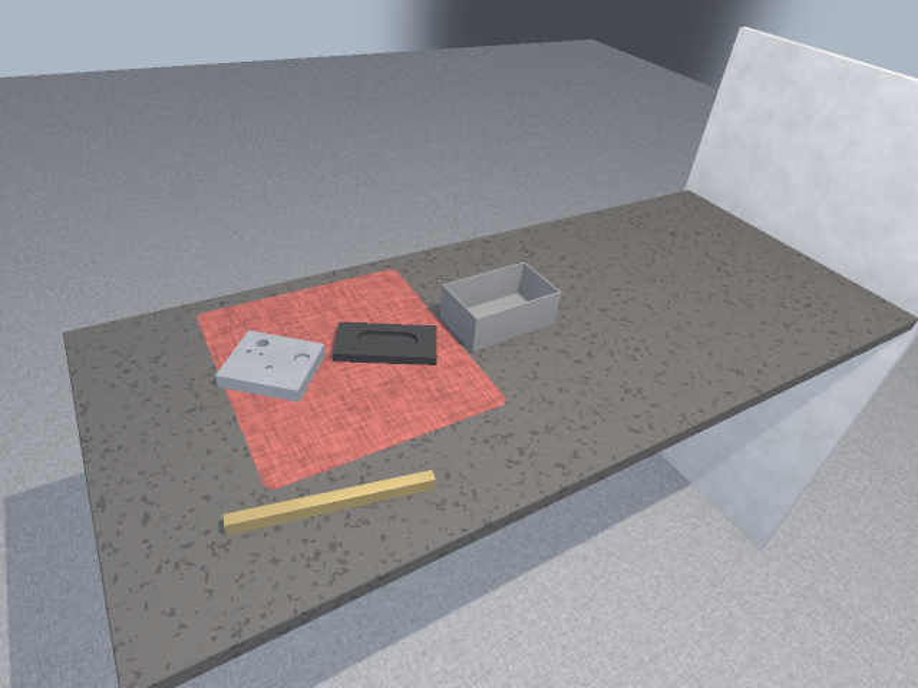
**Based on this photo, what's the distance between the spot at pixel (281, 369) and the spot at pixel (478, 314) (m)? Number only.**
0.357

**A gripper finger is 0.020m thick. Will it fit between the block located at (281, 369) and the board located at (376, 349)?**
Nope

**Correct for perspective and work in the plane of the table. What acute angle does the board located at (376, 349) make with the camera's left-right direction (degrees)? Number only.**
2

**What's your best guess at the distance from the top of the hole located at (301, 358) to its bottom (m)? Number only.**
0.006

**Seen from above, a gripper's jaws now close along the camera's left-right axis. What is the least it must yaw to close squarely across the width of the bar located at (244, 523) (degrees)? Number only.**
68

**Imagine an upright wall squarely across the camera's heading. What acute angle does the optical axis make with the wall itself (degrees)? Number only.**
51

